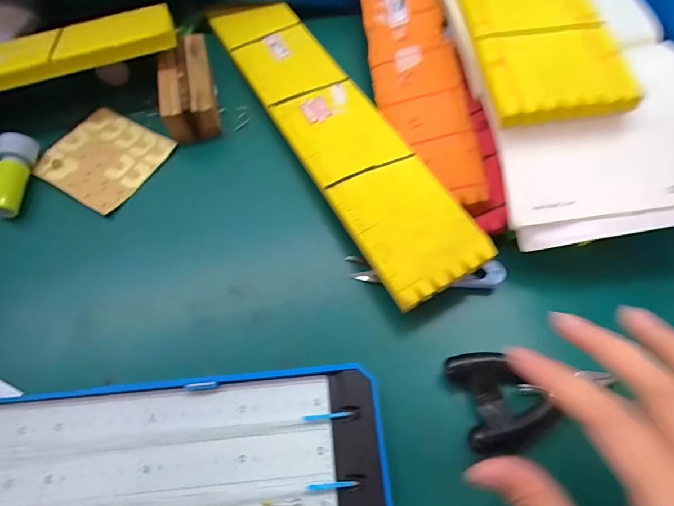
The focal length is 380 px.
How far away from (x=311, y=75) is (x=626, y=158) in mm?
234

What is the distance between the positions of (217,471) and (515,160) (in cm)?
25.5

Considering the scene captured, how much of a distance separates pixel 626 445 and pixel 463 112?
0.230 metres

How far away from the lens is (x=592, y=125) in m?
0.238

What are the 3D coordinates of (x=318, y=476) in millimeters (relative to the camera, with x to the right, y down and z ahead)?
(-10, 121, 208)

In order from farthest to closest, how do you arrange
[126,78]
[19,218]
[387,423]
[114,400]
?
[126,78] > [19,218] > [387,423] > [114,400]

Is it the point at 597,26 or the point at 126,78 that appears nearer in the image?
the point at 597,26

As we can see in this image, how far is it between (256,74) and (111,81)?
0.129 m

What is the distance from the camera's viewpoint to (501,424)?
0.208m

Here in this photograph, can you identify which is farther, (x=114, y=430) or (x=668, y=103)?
(x=668, y=103)

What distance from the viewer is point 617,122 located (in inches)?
9.29

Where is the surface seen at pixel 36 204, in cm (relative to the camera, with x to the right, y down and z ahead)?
(-21.7, -3.5, 27.8)

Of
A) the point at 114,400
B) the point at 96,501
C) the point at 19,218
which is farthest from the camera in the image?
the point at 19,218

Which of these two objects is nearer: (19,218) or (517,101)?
(517,101)

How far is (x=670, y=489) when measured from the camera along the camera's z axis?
0.142 m

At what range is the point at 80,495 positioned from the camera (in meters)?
0.203

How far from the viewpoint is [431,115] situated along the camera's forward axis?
295 mm

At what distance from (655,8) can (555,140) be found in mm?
135

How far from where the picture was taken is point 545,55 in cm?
24.9

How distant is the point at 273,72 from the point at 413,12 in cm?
13.3

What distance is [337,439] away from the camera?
214mm

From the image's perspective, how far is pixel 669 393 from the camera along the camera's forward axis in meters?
0.153

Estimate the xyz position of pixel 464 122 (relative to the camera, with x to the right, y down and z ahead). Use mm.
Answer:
(96, -98, 287)
